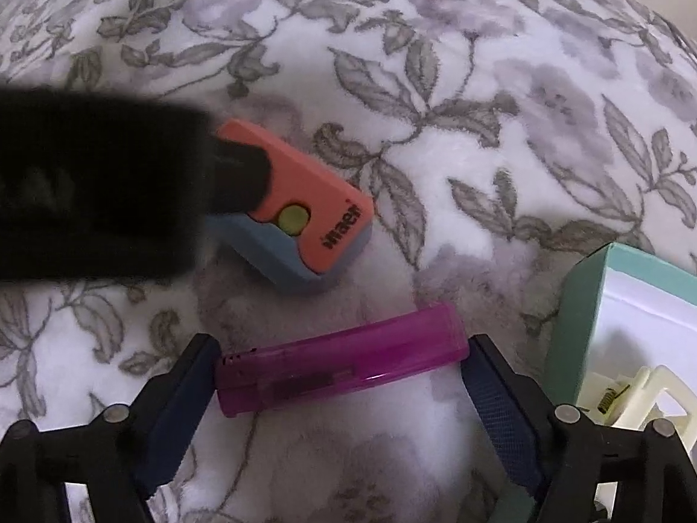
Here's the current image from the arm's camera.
From this photo, how wide is the translucent purple plastic lighter at x=349, y=360, in inches?
=> 0.8 inches
Report the depth value at the translucent purple plastic lighter at x=349, y=360. In inches, please.
=> 4.3 inches
